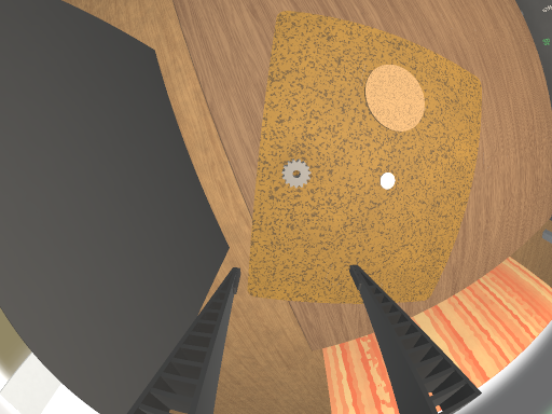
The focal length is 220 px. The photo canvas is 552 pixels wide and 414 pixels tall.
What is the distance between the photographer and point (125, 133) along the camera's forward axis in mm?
491

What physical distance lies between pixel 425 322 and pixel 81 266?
0.861 meters

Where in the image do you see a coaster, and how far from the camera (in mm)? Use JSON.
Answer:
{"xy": [394, 97], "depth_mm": 208}

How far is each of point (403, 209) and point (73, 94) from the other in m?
0.701

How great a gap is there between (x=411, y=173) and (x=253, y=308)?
111.7 centimetres

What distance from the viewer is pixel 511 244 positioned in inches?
10.39

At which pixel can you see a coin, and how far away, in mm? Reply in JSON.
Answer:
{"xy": [387, 180], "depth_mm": 240}

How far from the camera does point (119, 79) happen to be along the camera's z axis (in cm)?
47.5

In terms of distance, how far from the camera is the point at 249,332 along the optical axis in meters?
1.186

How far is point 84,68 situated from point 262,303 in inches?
49.82

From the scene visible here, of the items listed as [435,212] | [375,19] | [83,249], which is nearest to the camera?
[375,19]

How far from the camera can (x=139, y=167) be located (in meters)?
0.530

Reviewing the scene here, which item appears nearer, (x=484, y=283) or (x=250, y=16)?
(x=250, y=16)

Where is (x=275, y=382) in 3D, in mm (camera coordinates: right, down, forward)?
(-4, 1458, 1387)

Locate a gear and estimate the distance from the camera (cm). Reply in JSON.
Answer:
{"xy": [301, 177], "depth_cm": 22.9}

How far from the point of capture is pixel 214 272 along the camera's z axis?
775 millimetres

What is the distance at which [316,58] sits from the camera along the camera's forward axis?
0.668 feet

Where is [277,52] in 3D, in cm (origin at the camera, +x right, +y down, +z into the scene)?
(0.2, -17.6, 20.3)

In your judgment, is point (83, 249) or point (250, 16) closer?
point (250, 16)

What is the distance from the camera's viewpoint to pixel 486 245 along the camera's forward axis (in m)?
0.265
